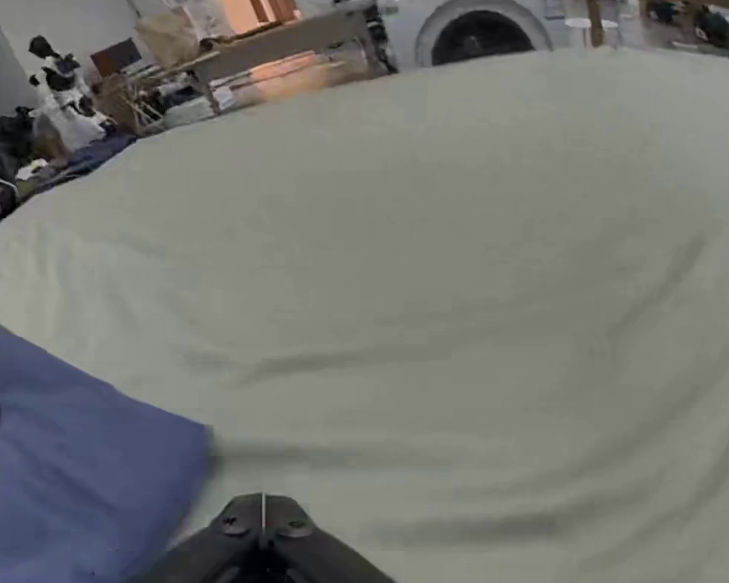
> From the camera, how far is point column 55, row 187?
about 935 millimeters
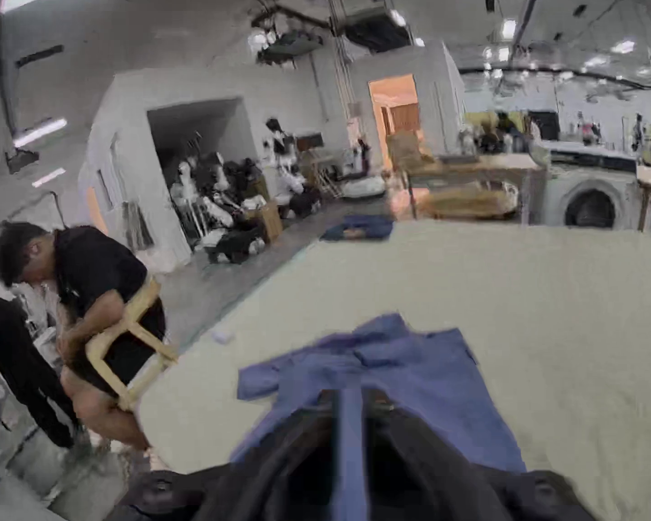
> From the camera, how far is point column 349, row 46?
about 4886 millimeters
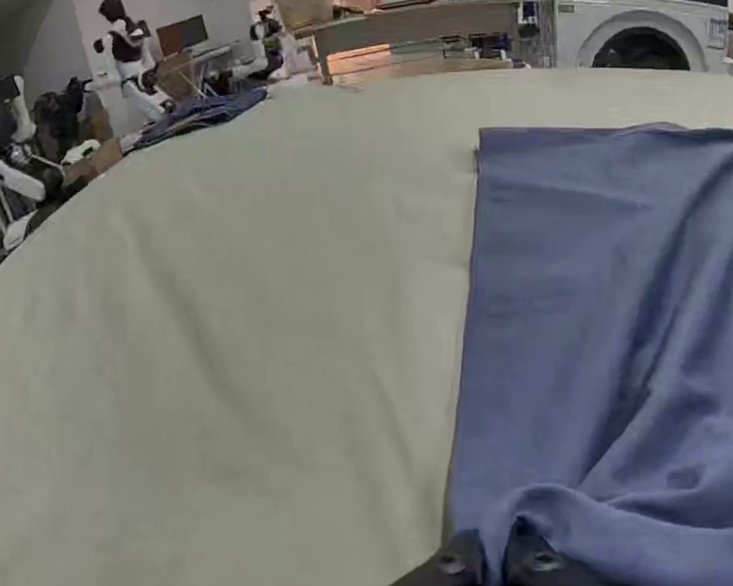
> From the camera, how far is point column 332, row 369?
about 216 millimeters
